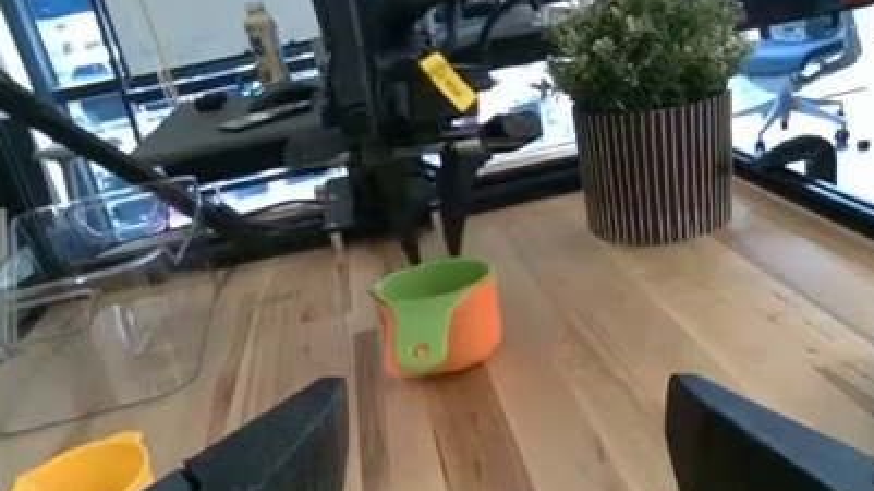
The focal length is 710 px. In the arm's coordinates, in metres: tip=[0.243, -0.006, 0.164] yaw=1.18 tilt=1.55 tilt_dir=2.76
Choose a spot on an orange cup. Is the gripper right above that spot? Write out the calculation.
Orange cup: at (452, 313)
Spot straight below the gripper: below the image
Error right in the image ≈ -0.029 m
Error up in the image ≈ 0.301 m
Image right, in the arm's axes = (cos(yaw), sin(yaw)) = (cos(1.18), sin(1.18)) = (0.381, 0.925)
Image up, in the arm's axes = (-sin(yaw), cos(yaw)) = (-0.925, 0.381)
Move = error right * image right + error up * image up = -0.029 * (0.381, 0.925) + 0.301 * (-0.925, 0.381) = (-0.289, 0.088) m
Goal = tip + move = (0.243, -0.006) + (-0.289, 0.088) = (-0.046, 0.082) m
Length of the move = sqrt((-0.289)^2 + 0.088^2) = 0.302 m
Lined up (within 0.02 m)? 0.302 >= 0.02, so no
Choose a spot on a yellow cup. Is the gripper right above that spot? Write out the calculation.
Yellow cup: at (90, 478)
Spot straight below the gripper: below the image
Error right in the image ≈ -0.234 m
Error up in the image ≈ 0.221 m
Image right, in the arm's axes = (cos(yaw), sin(yaw)) = (cos(1.18), sin(1.18)) = (0.381, 0.925)
Image up, in the arm's axes = (-sin(yaw), cos(yaw)) = (-0.925, 0.381)
Move = error right * image right + error up * image up = -0.234 * (0.381, 0.925) + 0.221 * (-0.925, 0.381) = (-0.294, -0.132) m
Goal = tip + move = (0.243, -0.006) + (-0.294, -0.132) = (-0.051, -0.138) m
Length of the move = sqrt((-0.294)^2 + (-0.132)^2) = 0.322 m
Lined up (within 0.02 m)? 0.322 >= 0.02, so no
